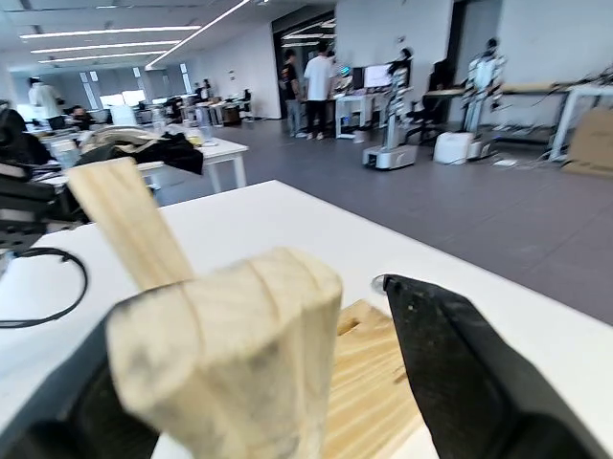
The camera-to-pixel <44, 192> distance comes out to 235 mm.
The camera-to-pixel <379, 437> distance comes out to 234 mm.
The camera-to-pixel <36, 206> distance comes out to 231 mm.
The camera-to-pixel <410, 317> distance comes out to 83 mm.
